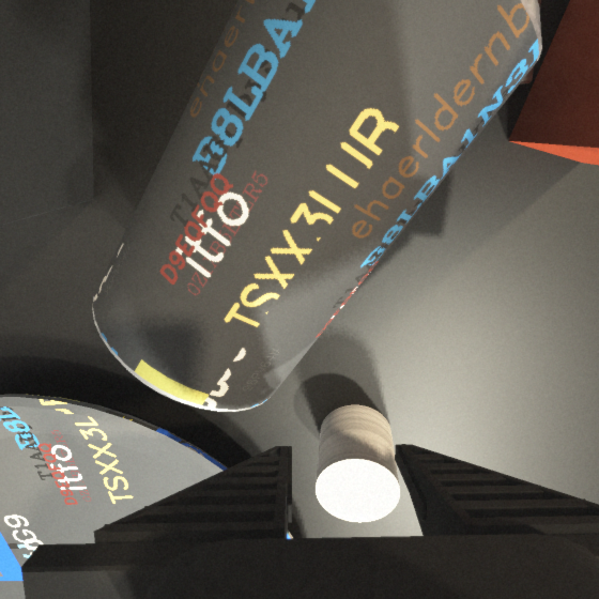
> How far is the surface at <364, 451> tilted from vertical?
0 degrees.
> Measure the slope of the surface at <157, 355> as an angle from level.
6 degrees.
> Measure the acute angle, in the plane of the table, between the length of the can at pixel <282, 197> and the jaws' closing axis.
56 degrees.
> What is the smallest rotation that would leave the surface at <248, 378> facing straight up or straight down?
37 degrees.
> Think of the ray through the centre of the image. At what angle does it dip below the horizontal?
67 degrees.
